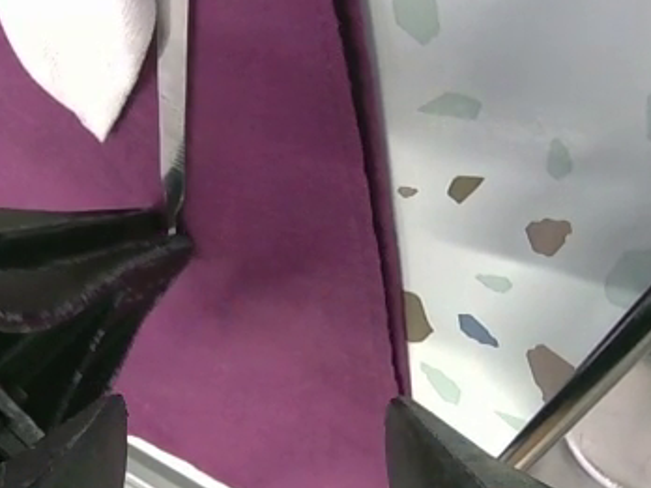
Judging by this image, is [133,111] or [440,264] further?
[133,111]

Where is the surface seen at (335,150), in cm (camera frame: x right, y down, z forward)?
(0.2, -2.2, 17.8)

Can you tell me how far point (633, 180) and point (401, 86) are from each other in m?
0.05

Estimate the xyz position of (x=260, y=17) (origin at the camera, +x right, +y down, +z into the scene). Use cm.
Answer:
(-1.5, -5.0, 16.9)

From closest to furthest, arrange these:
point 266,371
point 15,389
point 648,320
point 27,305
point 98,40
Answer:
point 648,320 → point 27,305 → point 15,389 → point 98,40 → point 266,371

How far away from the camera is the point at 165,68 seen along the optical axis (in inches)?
7.68

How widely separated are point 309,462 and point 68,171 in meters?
0.14

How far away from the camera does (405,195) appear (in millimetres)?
179

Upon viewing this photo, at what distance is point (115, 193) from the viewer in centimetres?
24.8

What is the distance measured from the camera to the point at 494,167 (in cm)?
16.0

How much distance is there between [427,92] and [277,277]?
82 millimetres

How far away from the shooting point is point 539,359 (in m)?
0.18

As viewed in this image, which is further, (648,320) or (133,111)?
(133,111)

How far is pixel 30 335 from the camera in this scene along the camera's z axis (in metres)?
0.17

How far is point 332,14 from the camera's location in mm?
155

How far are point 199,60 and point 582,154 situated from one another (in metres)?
0.10

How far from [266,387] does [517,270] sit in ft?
0.39

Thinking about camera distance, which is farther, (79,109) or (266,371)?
(266,371)

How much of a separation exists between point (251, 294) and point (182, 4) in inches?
3.61

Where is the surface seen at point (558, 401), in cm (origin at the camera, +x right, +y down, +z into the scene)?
(3.8, 2.6, 12.3)

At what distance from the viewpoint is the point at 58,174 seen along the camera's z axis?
0.26 meters

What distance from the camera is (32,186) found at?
280 millimetres

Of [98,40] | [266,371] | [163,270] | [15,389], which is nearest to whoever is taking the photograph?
[15,389]
